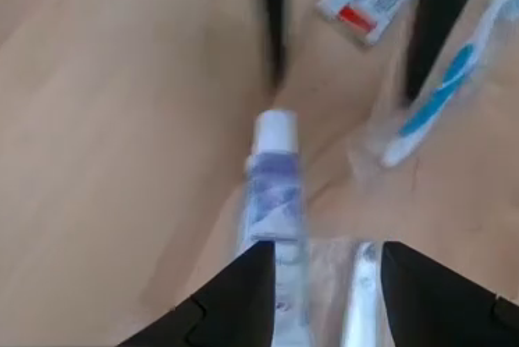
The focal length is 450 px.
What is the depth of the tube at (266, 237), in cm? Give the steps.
Real size ≈ 2.7 cm
Edges: (239, 239), (306, 236)
Size in pixels = √((306 - 239)² + (239 - 236)²) = 67 px
Depth = focal length × real size / size in pixels = 450 × 2.7 / 67 = 18.1 cm
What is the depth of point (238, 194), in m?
0.195
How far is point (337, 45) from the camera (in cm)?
23.3
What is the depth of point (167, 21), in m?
0.217
